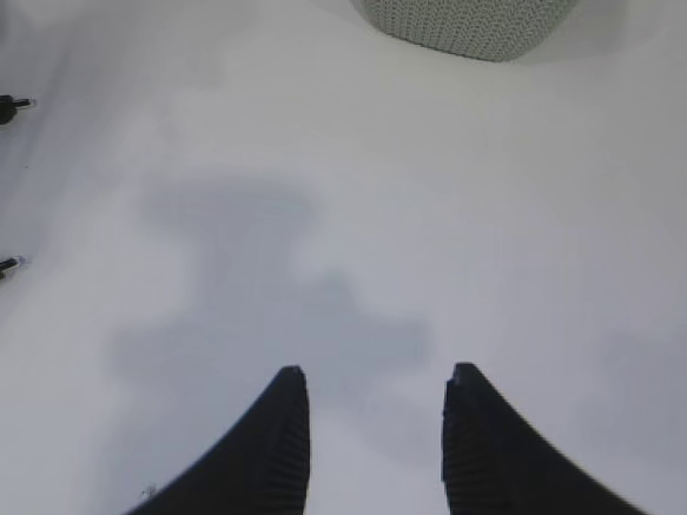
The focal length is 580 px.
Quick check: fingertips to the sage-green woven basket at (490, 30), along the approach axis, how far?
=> 276mm
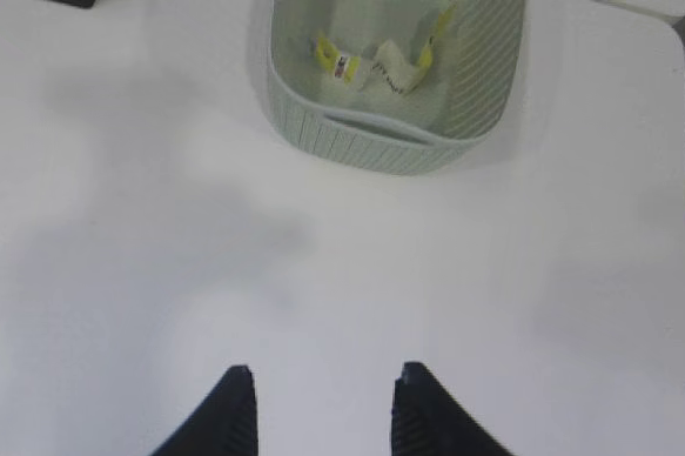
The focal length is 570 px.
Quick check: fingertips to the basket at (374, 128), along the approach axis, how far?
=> 244mm
